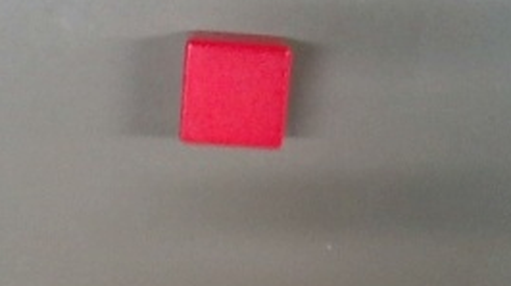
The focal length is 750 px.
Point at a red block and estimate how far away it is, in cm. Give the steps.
Position in the image: (239, 73)
Edges: (182, 86), (286, 94)
Apparent size = sqrt((286 - 182)**2 + (94 - 86)**2) = 104 px
True size ~ 4.9 cm
Depth = focal length * true size / apparent size = 750 * 4.9 / 104 = 35.3 cm
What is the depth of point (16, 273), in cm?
44.0
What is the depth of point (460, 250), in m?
0.42
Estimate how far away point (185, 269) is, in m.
0.43
